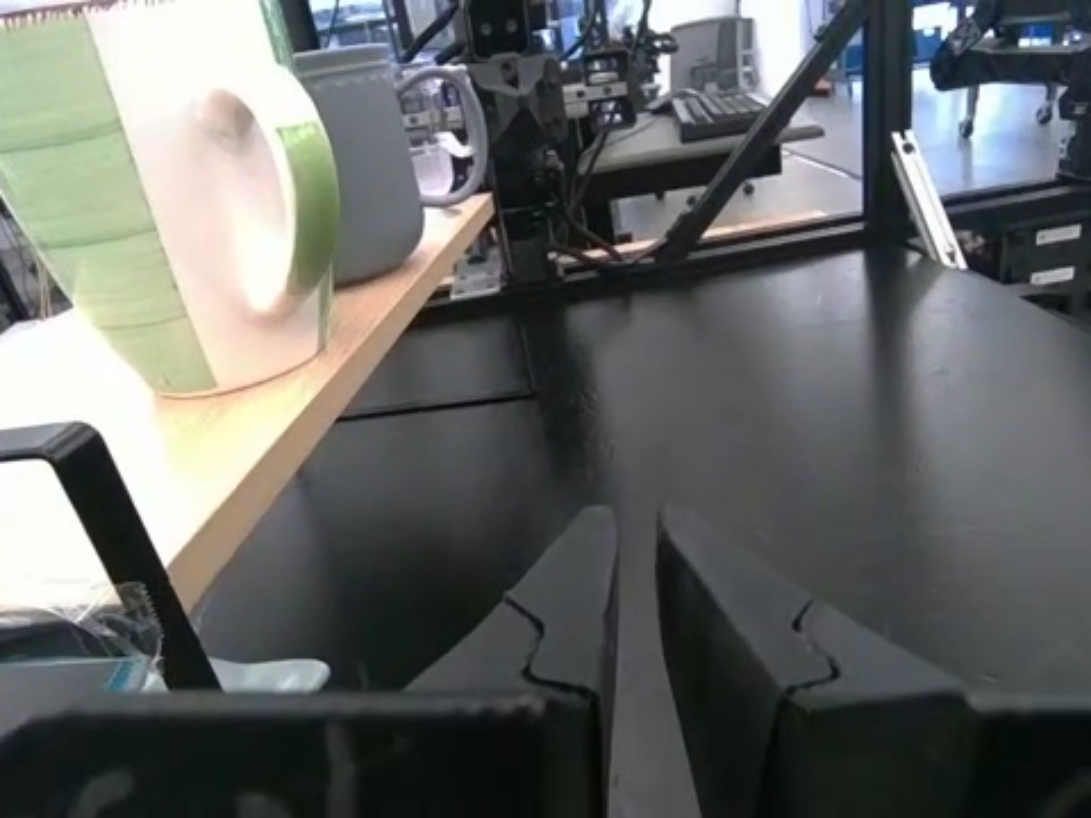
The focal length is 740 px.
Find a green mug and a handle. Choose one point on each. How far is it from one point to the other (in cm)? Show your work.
Green mug: pixel (142, 123), depth ≈ 16.9 cm
Handle: pixel (257, 101), depth ≈ 16.6 cm
Offset across the image ≈ 2.9 cm
Depth offset = 16.9 - 16.6 = 0.3 cm
Distance = √(offset across the image² + depth offset²) = √(2.9² + 0.3²) = 2.9 cm
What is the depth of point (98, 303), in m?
0.195
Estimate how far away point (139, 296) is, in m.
0.190
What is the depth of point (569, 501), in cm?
40.1
